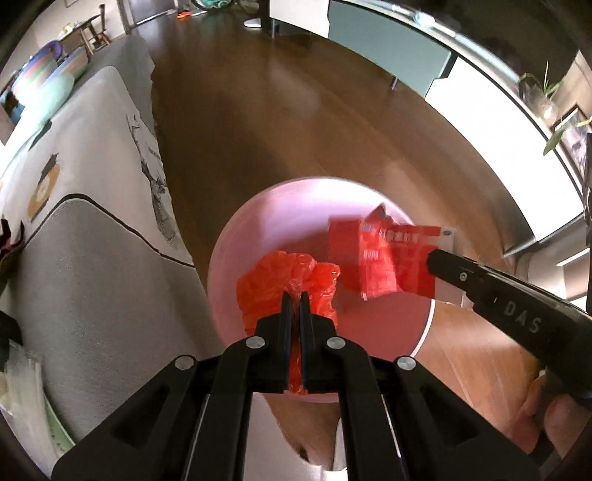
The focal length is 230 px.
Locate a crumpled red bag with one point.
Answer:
(274, 278)

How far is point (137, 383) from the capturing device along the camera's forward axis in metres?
0.084

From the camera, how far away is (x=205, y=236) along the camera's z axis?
20.95 inches

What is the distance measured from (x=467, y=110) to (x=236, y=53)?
4.008ft

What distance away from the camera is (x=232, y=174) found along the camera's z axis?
23.81 inches

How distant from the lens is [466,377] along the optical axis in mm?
422

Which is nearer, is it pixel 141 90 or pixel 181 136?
pixel 141 90

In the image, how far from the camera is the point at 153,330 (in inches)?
5.39

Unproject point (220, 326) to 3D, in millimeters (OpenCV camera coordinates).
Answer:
(-72, 81, 197)

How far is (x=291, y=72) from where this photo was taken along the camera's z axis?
85.2 centimetres

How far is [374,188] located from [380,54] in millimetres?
540

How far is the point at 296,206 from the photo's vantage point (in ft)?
0.935

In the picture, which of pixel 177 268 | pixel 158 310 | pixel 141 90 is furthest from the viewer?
pixel 141 90

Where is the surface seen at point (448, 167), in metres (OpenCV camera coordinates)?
(0.560, -0.270, 0.670)

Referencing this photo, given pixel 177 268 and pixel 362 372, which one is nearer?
pixel 362 372

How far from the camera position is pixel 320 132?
68.3 cm

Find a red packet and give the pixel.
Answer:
(389,255)

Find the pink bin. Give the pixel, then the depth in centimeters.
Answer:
(237, 237), 24.8 centimeters

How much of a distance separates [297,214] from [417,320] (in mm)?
200

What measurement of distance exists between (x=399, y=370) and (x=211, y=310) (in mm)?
181
